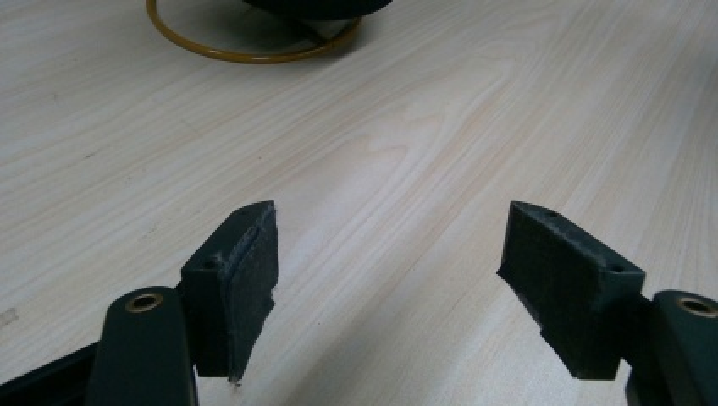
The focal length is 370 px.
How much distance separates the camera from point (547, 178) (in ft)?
0.71

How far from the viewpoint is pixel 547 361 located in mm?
155

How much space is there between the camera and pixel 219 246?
75 millimetres

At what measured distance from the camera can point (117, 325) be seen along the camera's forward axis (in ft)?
0.20

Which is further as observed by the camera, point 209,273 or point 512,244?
point 512,244

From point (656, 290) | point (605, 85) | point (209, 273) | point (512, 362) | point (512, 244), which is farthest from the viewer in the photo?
point (605, 85)

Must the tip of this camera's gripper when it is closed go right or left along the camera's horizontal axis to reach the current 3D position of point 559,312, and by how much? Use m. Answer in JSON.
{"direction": "right", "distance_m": 0.034}

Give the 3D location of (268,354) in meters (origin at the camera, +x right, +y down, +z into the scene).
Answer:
(-0.036, 0.060, 0.145)

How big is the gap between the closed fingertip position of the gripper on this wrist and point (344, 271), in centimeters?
6.2

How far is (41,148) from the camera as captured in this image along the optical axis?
0.18m

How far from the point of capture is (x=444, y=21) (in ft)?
1.00

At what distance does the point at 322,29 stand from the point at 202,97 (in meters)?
0.11

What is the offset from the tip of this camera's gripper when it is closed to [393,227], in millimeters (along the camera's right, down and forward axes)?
(8, 5, 71)

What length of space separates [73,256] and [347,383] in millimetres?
128

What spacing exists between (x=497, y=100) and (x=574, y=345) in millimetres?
210

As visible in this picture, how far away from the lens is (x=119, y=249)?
161 mm

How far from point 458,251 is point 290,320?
8.6 cm

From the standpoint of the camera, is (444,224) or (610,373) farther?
(444,224)

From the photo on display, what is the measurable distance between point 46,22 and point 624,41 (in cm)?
44.7

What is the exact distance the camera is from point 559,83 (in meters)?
0.27

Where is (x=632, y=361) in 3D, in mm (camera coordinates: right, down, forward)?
(51, 29, 67)

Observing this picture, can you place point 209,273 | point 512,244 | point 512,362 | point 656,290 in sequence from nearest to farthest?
1. point 209,273
2. point 512,244
3. point 512,362
4. point 656,290

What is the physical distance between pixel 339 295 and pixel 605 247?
109 millimetres

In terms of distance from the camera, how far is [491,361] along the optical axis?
153 mm

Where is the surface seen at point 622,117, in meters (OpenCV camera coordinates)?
(0.186, -0.061, 0.258)

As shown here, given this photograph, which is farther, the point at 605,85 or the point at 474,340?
the point at 605,85

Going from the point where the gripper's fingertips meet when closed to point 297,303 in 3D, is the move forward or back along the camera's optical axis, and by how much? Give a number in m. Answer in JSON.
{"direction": "forward", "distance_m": 0.044}
